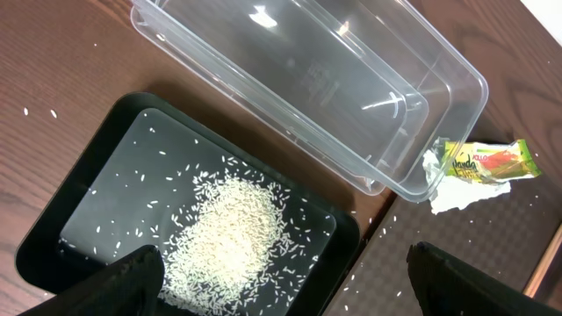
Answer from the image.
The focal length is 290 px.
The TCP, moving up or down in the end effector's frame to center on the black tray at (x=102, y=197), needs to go 8.3 cm down.
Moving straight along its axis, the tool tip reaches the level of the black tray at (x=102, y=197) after 15.8 cm.
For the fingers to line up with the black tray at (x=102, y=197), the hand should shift 17.5 cm to the left.
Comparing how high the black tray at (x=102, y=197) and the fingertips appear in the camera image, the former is higher.
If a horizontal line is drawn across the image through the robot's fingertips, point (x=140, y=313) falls below it.
